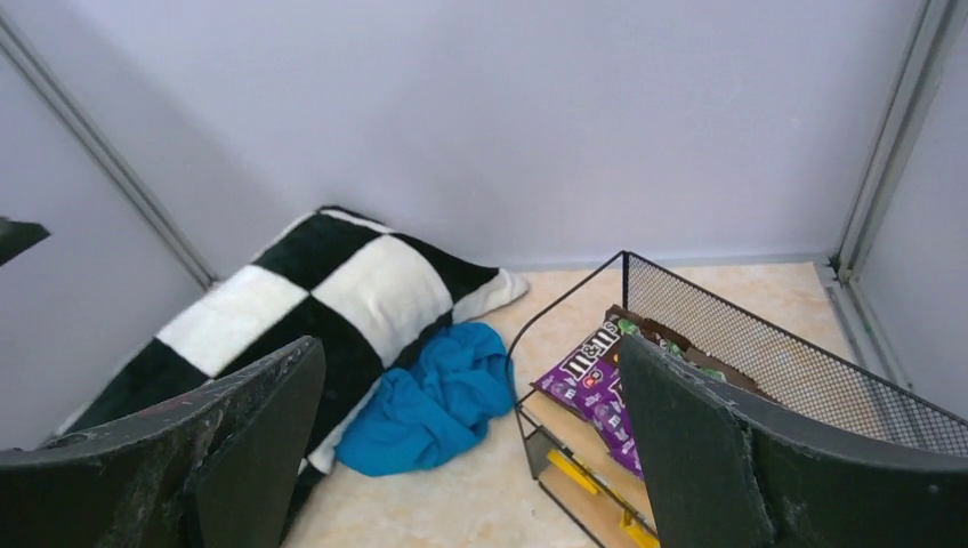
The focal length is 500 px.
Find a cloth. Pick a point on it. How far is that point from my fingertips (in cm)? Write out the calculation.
Where the fingertips would meet: pixel (471, 345), depth ≈ 14.9 cm
Cloth: pixel (418, 425), depth ≈ 61.8 cm
Forward = object depth − fingertip depth = 61.8 − 14.9 = 46.9 cm
Right of the fingertips ≈ -7.9 cm
Down from the fingertips ≈ 16.5 cm
Total distance = √(forward² + right² + down²) = √(46.9² + (-7.9)² + 16.5²) = 50.3 cm
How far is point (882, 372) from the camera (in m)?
0.59
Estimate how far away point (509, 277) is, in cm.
79.8
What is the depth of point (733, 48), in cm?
59.1
